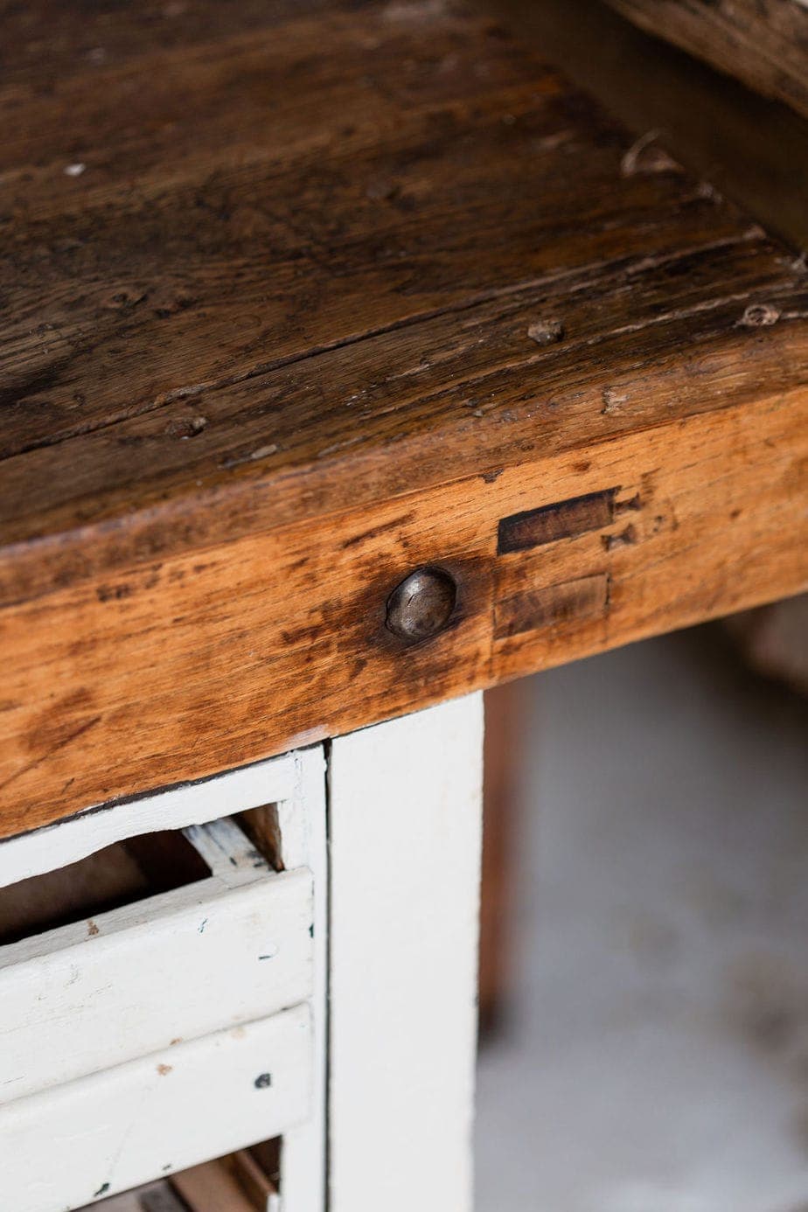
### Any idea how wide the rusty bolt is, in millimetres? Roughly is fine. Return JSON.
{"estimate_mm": 23}

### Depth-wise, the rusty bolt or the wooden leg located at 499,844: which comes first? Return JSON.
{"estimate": "rusty bolt"}

